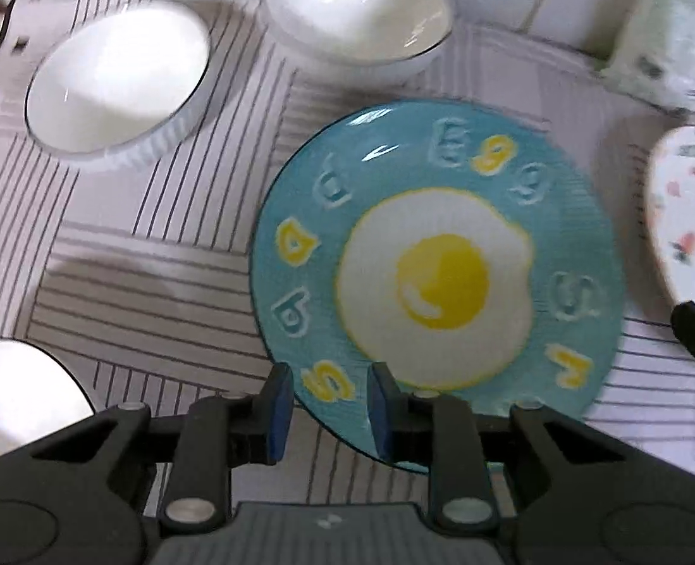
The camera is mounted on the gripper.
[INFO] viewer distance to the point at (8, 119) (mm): 277
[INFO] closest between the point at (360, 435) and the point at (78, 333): point at (360, 435)
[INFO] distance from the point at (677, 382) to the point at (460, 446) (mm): 259
